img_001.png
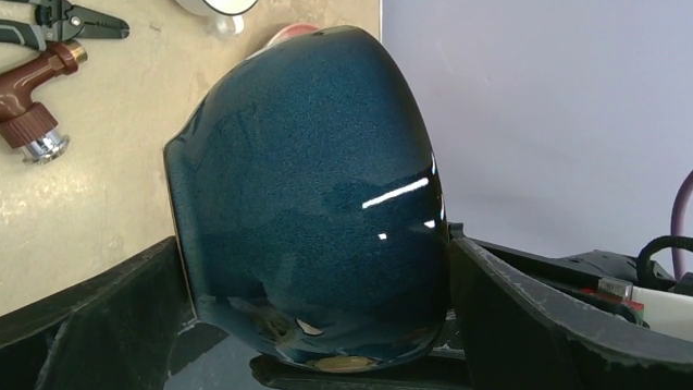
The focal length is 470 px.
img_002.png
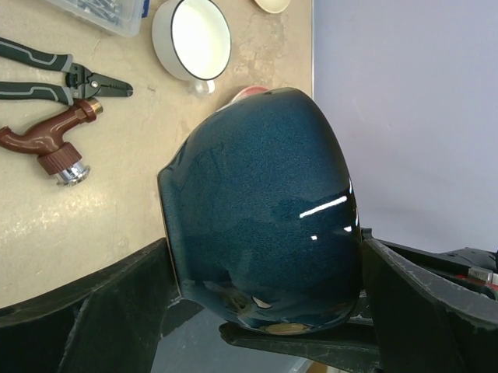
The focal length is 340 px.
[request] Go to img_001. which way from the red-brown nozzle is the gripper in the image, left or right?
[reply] right
